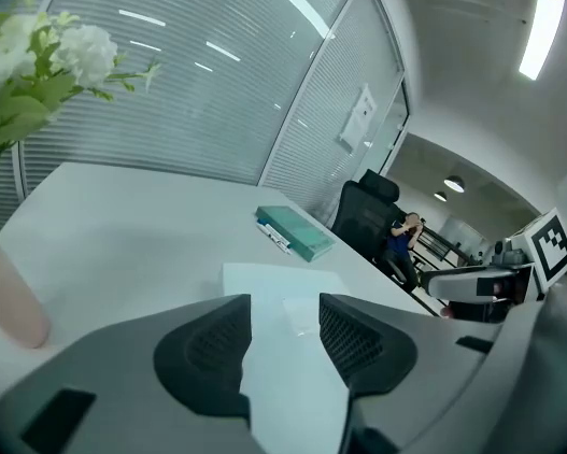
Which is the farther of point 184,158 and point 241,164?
point 241,164

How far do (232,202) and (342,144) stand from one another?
1095 millimetres

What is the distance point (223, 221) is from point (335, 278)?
0.336 metres

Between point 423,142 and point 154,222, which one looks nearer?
point 154,222

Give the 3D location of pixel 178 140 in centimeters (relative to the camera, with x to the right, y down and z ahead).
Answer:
(-42.3, -33.8, 53.4)

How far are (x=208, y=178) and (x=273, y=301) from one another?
675 mm

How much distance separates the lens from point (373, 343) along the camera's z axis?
0.167 feet

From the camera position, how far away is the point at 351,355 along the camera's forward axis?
0.064m

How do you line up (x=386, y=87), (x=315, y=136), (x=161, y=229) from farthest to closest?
1. (x=386, y=87)
2. (x=315, y=136)
3. (x=161, y=229)

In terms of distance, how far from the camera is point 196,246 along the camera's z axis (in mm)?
331

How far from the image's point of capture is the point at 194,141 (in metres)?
0.578

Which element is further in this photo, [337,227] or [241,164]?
[337,227]

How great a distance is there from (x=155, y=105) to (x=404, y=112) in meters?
2.933

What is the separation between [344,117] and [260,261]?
1.222 m

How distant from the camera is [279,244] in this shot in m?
0.461

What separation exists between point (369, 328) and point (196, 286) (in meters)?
0.277

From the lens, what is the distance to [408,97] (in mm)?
1455

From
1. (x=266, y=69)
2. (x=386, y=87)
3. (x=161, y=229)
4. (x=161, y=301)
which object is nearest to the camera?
(x=161, y=301)

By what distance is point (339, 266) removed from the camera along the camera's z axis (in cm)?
51.1

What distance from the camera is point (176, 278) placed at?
0.249m

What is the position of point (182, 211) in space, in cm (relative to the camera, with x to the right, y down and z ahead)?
(-28.0, -4.0, 41.1)

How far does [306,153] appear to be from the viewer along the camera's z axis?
1.020 m

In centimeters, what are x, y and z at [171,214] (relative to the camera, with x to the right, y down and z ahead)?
(-29.3, -2.9, 38.0)
